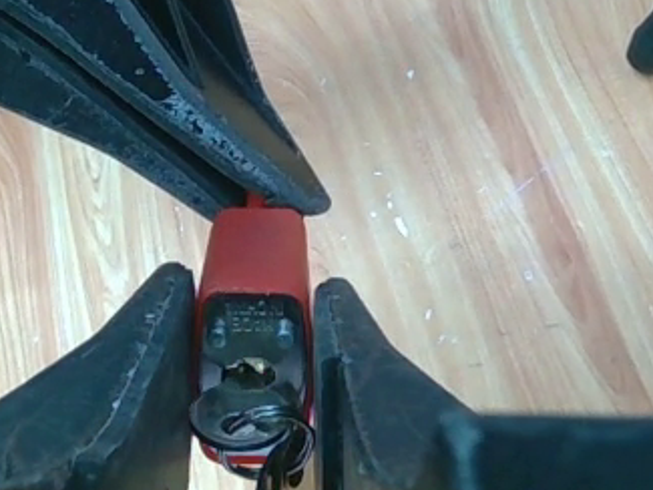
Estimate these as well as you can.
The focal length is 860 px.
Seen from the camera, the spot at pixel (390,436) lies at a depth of 3.2 in.
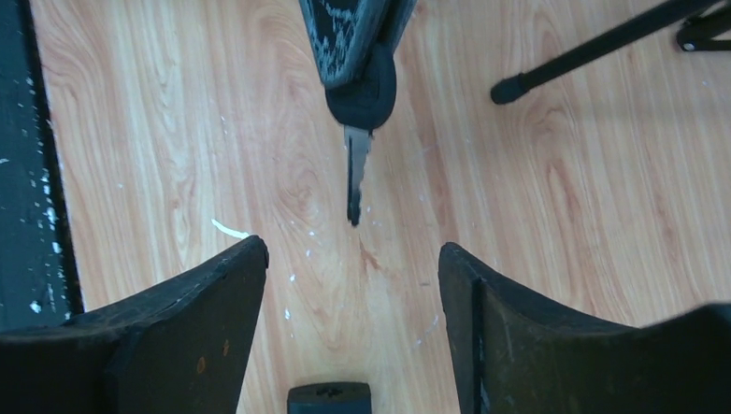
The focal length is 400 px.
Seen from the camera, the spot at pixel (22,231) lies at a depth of 11.0 in.
